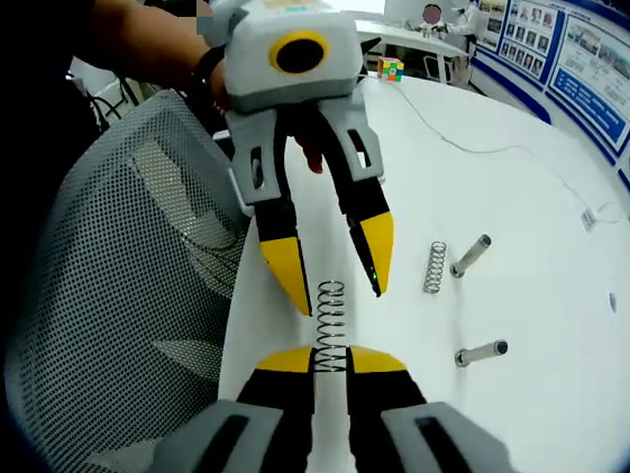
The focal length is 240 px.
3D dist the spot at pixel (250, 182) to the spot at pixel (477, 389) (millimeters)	239
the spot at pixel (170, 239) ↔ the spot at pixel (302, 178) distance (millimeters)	167
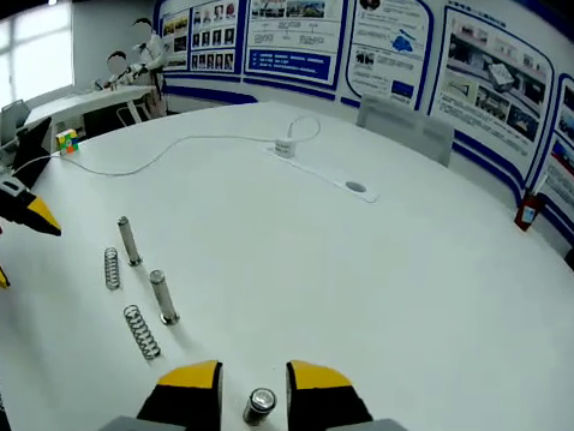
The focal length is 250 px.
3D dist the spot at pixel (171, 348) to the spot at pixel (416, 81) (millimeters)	2149
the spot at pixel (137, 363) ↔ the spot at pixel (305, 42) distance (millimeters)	2553
